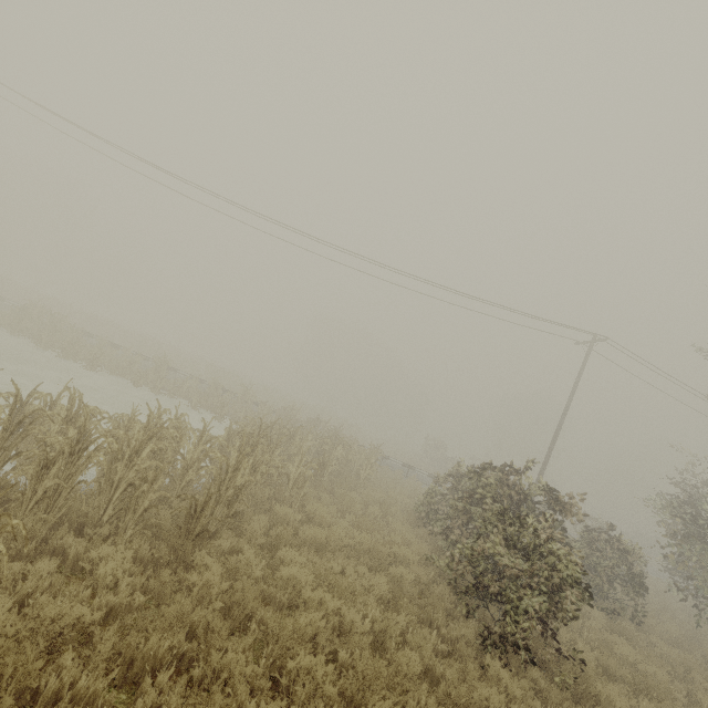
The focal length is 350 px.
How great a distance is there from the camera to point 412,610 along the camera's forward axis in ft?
20.8

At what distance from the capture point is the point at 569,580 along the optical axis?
6.57 meters

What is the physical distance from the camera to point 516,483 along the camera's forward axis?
978 cm

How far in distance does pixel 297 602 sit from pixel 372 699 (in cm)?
213

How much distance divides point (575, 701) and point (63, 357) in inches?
915

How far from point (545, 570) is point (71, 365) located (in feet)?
73.2

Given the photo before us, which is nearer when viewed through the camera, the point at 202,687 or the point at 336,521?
the point at 202,687

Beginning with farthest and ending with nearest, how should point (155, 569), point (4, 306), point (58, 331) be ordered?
point (4, 306), point (58, 331), point (155, 569)

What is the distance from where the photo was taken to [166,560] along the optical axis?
209 inches

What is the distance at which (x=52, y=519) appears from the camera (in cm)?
463

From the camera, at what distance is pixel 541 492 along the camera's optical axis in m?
9.81

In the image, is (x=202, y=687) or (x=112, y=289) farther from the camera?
(x=112, y=289)

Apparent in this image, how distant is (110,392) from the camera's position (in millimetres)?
17938

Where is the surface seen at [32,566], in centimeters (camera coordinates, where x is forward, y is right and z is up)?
(456, -414, -274)

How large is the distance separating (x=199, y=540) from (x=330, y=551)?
3.41m

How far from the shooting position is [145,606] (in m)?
4.71

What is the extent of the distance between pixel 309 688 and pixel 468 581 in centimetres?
518

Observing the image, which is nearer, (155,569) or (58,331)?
(155,569)

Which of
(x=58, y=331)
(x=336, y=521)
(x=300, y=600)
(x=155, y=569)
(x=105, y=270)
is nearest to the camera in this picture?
(x=155, y=569)

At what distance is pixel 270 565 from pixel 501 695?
4208 millimetres
